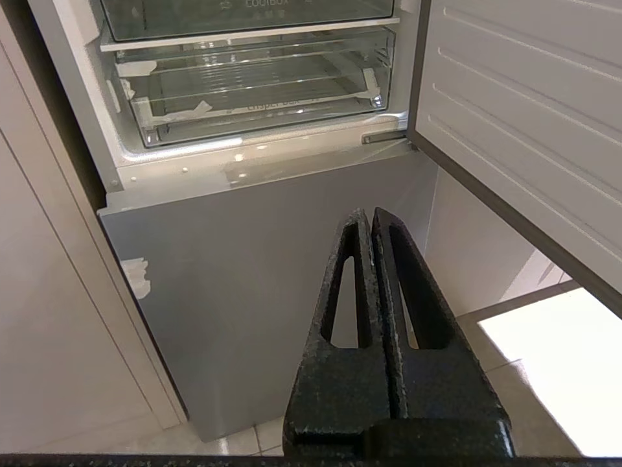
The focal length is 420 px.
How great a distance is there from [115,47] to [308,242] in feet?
1.438

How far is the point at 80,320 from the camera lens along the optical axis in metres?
0.879

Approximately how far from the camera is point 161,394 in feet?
3.573

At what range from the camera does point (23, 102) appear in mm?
606

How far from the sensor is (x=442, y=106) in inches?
25.34

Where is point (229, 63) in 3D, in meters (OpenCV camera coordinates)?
(-0.124, -0.263, 0.659)

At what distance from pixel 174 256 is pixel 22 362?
0.456 meters

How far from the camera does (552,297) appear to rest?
139.4cm

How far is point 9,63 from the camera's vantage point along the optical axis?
57.2 centimetres

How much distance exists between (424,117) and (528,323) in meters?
0.951

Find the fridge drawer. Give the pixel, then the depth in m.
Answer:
[254,104], 0.709 m

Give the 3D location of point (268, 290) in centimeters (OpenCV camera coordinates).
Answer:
(-8.3, 11.4, 85.0)

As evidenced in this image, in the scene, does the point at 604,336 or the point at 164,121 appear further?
the point at 604,336

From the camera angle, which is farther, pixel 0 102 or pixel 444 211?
pixel 444 211

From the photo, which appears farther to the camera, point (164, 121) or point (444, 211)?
point (444, 211)

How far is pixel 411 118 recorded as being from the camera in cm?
73.0

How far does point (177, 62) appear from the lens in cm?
63.7

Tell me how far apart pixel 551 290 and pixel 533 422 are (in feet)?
1.614
